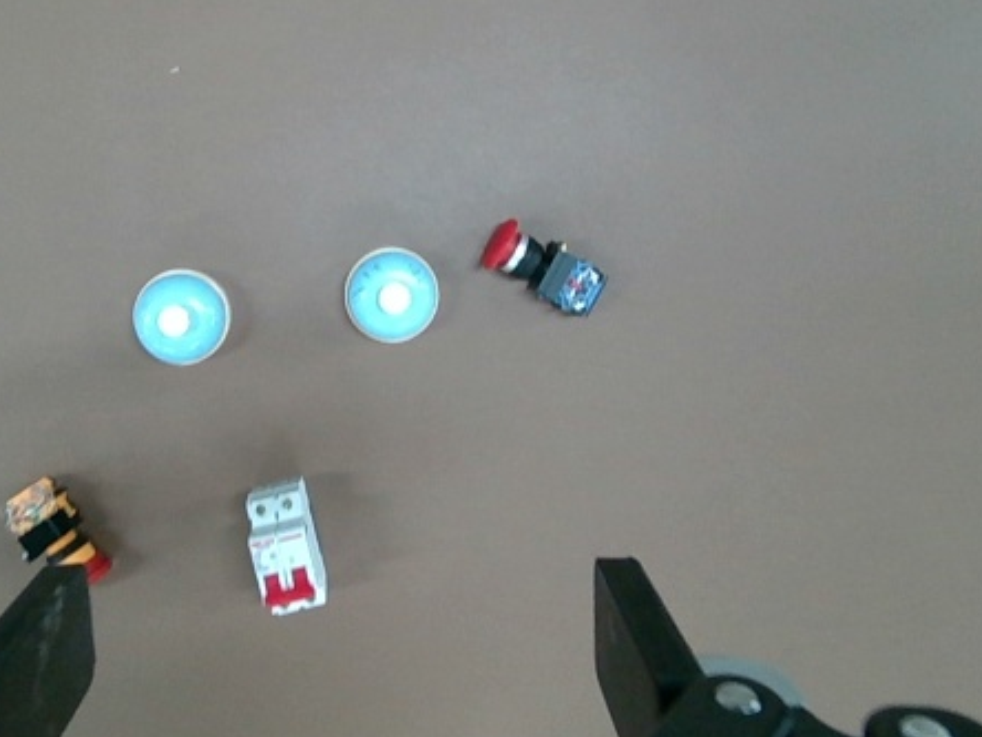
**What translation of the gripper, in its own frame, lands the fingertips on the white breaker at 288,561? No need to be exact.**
Left 5 centimeters, down 16 centimeters, forward 35 centimeters

